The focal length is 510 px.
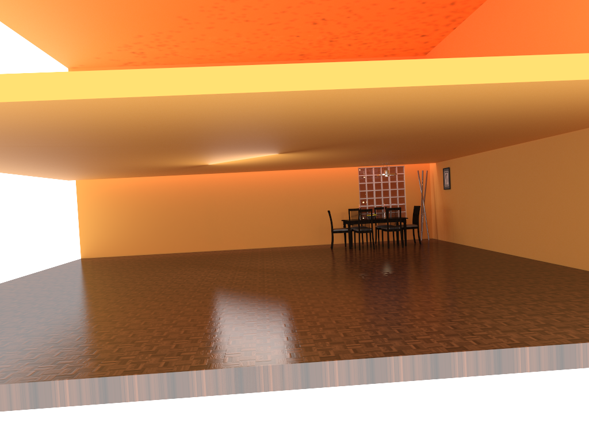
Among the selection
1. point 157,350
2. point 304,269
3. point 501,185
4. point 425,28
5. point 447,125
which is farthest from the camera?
point 425,28

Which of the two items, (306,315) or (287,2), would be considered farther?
(287,2)

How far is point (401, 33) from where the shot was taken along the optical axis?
9954 mm

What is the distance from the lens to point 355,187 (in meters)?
11.7

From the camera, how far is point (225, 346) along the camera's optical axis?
3720 millimetres

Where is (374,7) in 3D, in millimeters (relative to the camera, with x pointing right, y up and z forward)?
(1335, 3571, 8547)

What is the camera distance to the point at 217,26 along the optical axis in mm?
9041

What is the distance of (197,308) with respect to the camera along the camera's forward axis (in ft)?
16.8

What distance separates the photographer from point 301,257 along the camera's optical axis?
9280 mm

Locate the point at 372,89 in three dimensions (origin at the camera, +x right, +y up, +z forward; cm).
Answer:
(50, 84, 326)

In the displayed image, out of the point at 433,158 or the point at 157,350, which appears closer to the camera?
the point at 157,350

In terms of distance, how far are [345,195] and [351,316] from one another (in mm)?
7396

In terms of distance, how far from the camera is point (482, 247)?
9151 millimetres

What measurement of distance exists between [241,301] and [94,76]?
115 inches

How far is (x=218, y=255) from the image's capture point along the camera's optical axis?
10.4m

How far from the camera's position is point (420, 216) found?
1181cm

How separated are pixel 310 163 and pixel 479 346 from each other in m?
6.37

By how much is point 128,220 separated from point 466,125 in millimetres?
8281

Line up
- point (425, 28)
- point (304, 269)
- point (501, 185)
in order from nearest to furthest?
1. point (304, 269)
2. point (501, 185)
3. point (425, 28)

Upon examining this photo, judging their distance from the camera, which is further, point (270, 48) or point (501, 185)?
point (270, 48)

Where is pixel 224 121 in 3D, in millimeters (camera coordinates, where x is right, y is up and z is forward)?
(-583, 820, 4218)

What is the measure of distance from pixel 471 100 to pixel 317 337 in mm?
2121

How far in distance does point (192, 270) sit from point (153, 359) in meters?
4.82
